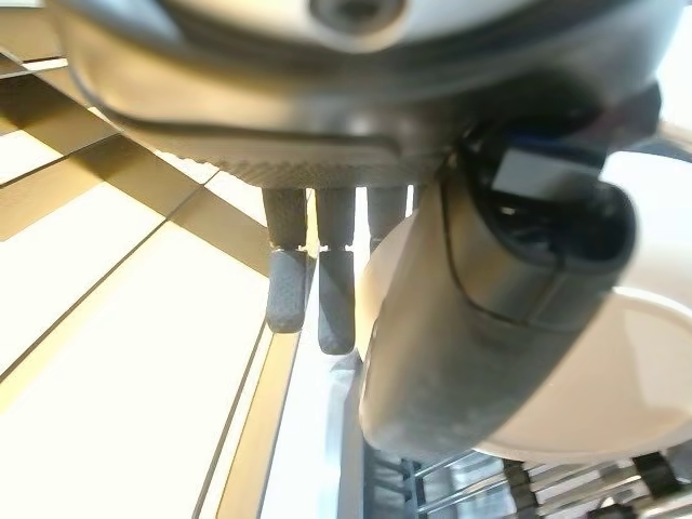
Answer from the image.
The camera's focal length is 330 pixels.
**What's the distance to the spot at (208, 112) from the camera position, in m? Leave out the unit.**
0.050

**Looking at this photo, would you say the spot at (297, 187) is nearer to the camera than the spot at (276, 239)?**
Yes.

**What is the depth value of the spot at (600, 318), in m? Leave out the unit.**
0.135

